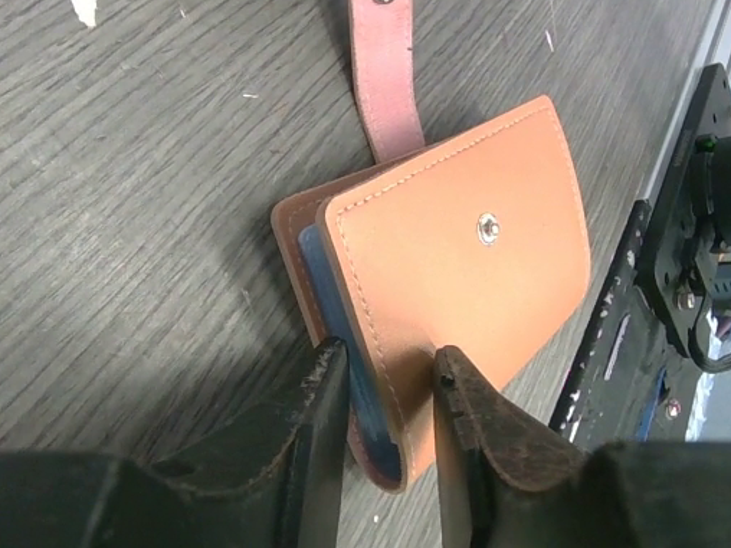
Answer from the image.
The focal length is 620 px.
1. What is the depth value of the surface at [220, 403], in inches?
The surface at [220, 403] sits about 5.3 inches away.
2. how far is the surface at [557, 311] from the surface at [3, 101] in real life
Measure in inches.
Around 6.1 inches.
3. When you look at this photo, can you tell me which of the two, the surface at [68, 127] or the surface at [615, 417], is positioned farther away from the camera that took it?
Looks like the surface at [615, 417].
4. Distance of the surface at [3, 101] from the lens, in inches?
About 4.3 inches from the camera.
